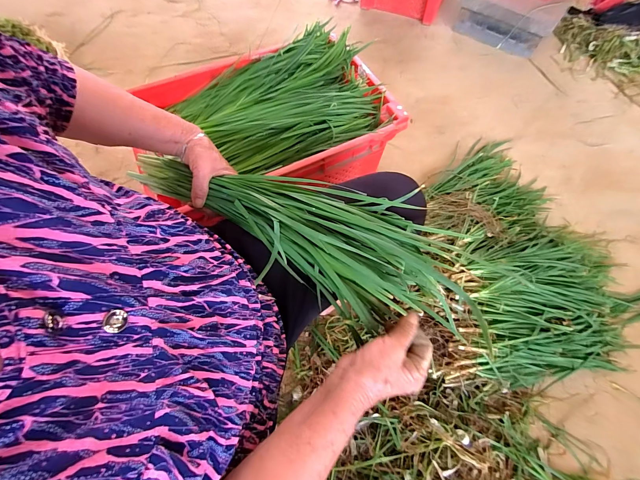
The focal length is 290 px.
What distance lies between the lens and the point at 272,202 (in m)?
0.399

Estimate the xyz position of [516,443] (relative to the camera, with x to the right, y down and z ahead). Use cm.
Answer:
(45.7, 47.2, 66.8)

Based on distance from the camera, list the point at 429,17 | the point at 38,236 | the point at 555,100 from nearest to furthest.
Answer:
the point at 38,236 → the point at 555,100 → the point at 429,17

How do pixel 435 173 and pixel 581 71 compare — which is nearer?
pixel 435 173

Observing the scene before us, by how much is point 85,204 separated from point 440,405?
748 mm

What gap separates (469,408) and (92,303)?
773 mm

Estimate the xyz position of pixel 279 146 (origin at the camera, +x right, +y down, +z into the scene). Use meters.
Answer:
(-0.096, -0.224, 0.686)

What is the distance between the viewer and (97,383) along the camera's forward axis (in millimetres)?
179

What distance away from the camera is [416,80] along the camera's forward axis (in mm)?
1288

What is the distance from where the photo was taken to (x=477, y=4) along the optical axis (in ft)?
4.306

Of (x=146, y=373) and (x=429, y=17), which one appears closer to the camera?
(x=146, y=373)

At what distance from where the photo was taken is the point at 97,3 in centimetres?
158.6

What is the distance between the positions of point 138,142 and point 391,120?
0.545 metres

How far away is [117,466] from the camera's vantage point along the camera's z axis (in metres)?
0.162

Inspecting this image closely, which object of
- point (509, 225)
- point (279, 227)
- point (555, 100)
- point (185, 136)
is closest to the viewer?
point (279, 227)

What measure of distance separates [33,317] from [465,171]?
110.1 centimetres

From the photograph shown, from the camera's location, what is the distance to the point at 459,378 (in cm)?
68.3

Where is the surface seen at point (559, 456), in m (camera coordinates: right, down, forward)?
(0.571, 0.516, 0.686)

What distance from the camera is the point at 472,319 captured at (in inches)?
25.06

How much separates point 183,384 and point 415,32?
5.826 ft

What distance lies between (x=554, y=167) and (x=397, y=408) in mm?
1032

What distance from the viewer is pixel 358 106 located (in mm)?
750

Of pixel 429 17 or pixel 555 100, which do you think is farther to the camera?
pixel 429 17
